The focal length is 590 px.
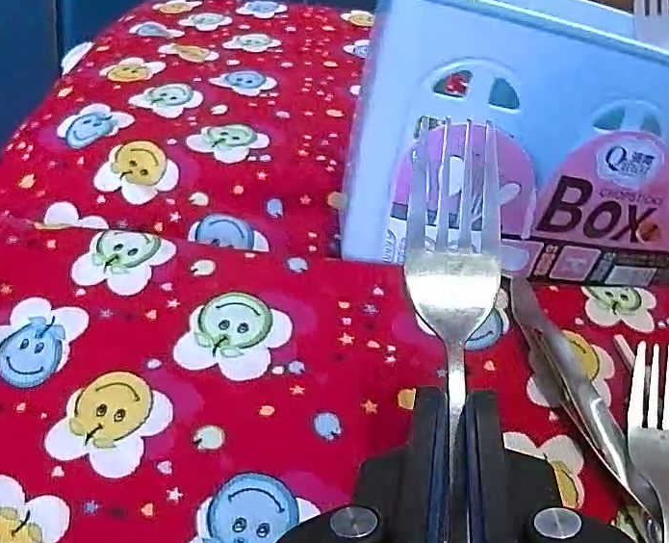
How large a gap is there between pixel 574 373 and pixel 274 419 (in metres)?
0.104

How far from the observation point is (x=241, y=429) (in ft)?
0.578

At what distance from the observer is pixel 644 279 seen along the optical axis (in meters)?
0.249

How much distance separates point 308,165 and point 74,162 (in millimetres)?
118

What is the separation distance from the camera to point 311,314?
0.215 m

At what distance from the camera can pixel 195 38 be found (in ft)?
1.323

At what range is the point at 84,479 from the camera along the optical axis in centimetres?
15.6

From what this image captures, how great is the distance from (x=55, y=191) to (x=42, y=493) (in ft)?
0.508

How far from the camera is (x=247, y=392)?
0.614 ft

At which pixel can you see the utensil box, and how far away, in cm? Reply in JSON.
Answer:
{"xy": [553, 112], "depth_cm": 19.5}

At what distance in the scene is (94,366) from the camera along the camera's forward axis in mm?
188

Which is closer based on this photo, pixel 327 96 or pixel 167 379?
pixel 167 379

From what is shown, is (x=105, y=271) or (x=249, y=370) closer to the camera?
(x=249, y=370)

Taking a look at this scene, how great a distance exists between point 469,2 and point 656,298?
0.516 ft

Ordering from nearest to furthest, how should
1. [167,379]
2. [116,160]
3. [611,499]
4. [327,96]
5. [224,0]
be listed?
[611,499] → [167,379] → [116,160] → [327,96] → [224,0]

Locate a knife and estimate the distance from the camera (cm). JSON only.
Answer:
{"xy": [576, 391], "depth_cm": 19.1}

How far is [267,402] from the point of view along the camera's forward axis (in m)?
0.184

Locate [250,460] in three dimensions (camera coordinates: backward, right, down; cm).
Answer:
(-16.9, -2.6, 5.5)

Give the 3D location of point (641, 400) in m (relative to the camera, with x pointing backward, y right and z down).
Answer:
(-0.185, 0.106, 0.047)

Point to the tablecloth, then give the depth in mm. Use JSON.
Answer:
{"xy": [119, 344], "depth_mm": 196}
